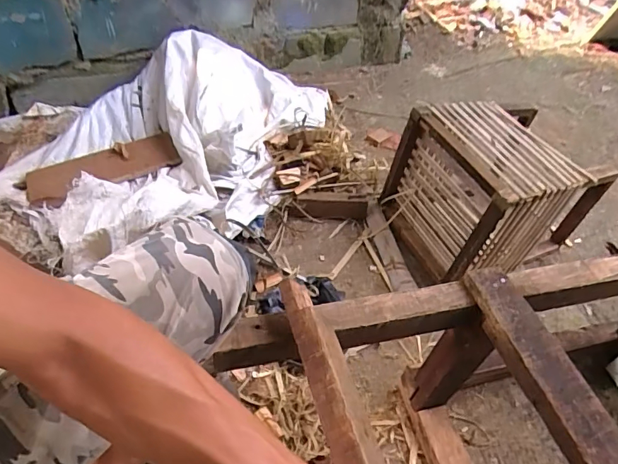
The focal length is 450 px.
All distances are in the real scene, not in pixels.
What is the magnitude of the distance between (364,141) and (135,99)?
711 mm

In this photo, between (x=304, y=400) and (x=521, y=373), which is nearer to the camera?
(x=521, y=373)

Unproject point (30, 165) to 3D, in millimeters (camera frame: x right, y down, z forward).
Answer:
(-731, -175, 1139)

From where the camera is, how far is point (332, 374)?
0.445m

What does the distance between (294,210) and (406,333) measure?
0.608 m

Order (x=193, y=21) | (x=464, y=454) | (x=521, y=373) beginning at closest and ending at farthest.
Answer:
(x=521, y=373) < (x=464, y=454) < (x=193, y=21)

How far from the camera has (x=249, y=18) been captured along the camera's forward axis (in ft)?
4.972

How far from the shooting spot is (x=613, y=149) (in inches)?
62.40

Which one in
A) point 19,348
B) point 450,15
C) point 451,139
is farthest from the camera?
point 450,15

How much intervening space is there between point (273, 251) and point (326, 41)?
40.43 inches

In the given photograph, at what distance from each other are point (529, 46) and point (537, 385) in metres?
2.106

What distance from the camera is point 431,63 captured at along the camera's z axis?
1.974m

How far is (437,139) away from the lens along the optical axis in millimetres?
1008

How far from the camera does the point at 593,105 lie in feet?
5.891

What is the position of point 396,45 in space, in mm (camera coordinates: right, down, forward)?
(367, -787, 1904)

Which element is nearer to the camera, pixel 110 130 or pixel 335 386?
pixel 335 386

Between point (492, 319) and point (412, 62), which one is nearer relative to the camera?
point (492, 319)

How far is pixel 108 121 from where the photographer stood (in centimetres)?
123.9

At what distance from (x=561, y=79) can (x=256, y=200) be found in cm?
155.9

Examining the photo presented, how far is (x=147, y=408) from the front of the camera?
292mm

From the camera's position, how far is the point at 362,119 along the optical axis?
1539mm

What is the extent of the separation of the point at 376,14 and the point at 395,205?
3.399ft

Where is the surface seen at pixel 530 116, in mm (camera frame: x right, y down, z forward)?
(555, -290, 1152)
